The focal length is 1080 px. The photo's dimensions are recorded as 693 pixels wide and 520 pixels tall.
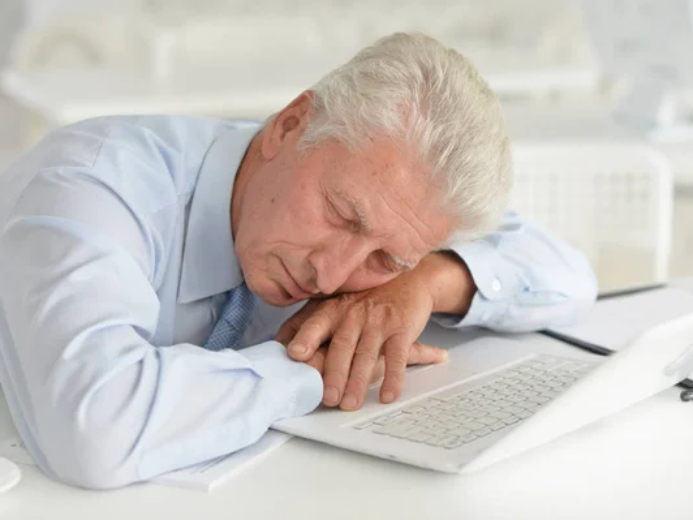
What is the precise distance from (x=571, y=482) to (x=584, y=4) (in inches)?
78.5

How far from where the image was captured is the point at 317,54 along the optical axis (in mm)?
4862

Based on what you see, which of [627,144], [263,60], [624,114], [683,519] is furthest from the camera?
[263,60]

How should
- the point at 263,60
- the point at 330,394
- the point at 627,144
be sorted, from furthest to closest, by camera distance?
1. the point at 263,60
2. the point at 627,144
3. the point at 330,394

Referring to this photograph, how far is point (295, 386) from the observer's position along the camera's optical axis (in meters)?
1.20

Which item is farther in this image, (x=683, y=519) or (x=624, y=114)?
(x=624, y=114)

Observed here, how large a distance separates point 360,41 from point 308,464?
4.30 metres

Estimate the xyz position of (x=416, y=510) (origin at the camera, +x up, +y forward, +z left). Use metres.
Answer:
(-0.23, 1.00, -0.06)

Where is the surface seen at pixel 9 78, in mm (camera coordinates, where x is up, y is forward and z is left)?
(586, 3496, 1090)

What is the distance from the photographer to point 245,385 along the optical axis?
46.5 inches

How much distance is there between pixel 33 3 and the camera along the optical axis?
645cm

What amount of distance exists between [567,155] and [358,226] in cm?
128

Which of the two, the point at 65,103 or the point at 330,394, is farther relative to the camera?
the point at 65,103

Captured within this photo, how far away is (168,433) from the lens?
1084 mm

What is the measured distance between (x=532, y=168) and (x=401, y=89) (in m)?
1.24

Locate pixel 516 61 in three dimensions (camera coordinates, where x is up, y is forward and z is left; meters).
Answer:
(0.79, 4.32, -0.68)

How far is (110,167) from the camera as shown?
1287mm

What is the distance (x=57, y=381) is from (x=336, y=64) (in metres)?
3.37

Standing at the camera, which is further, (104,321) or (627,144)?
(627,144)

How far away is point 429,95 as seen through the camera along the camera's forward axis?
129cm

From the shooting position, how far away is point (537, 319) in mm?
1633

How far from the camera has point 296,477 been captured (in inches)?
42.0

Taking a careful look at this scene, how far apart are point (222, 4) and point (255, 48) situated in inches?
36.0
